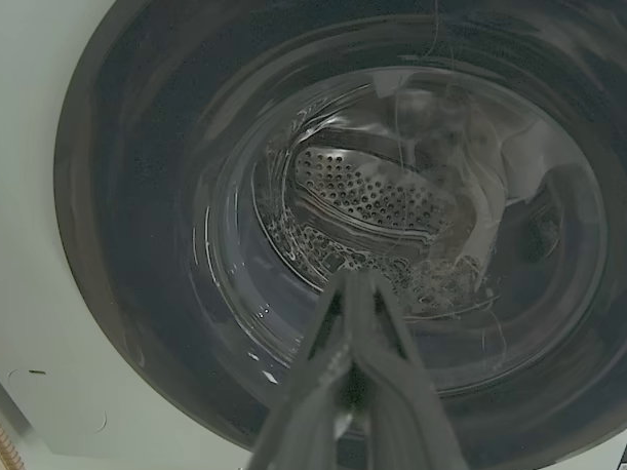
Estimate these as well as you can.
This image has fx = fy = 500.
pixel (396, 99) depth from viewpoint:
14.0 inches.
more distant: pixel (208, 98) or pixel (531, 323):
Pixel (531, 323).
dist pixel (208, 98) to pixel (593, 37):
9.3 inches.
viewer distance to pixel (207, 118):
13.9 inches.
